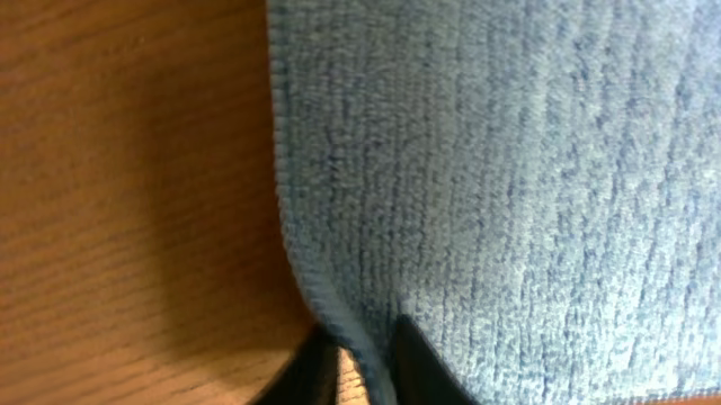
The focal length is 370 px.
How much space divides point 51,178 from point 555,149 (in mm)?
118

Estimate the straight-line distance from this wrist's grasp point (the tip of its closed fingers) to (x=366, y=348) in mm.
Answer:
5

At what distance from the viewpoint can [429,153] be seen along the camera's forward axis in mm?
88

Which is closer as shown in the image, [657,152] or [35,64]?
[35,64]

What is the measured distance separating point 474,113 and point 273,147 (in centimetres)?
4.8

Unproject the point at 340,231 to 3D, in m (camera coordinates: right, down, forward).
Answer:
(-0.006, 0.007, 0.089)

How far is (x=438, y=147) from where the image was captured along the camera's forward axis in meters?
0.088

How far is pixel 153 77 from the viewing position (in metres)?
0.078

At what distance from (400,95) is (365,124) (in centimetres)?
1.1

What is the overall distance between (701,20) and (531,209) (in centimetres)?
6.2

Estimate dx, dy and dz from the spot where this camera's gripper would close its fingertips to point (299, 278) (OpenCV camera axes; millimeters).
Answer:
(-15, -15, -6)

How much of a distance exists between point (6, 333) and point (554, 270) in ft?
0.449

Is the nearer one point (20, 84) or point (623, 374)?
point (20, 84)

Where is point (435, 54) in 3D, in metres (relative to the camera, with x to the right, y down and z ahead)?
(0.016, -0.034, 0.084)

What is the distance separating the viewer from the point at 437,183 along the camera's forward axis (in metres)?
0.089

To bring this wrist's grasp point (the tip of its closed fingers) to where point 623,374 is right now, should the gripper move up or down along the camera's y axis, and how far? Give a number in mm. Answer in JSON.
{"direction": "down", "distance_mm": 17}

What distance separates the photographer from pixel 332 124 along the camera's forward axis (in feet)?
0.275

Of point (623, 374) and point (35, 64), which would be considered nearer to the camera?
point (35, 64)

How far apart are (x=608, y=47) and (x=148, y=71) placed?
107mm

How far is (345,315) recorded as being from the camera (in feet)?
0.298

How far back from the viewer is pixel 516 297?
9.8cm

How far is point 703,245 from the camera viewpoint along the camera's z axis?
4.05 inches

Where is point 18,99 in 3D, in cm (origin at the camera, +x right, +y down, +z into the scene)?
(-7.2, -2.2, 7.5)

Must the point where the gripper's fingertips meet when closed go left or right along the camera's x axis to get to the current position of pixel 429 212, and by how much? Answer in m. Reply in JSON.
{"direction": "right", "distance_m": 0.017}

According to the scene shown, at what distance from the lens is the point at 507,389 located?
104mm
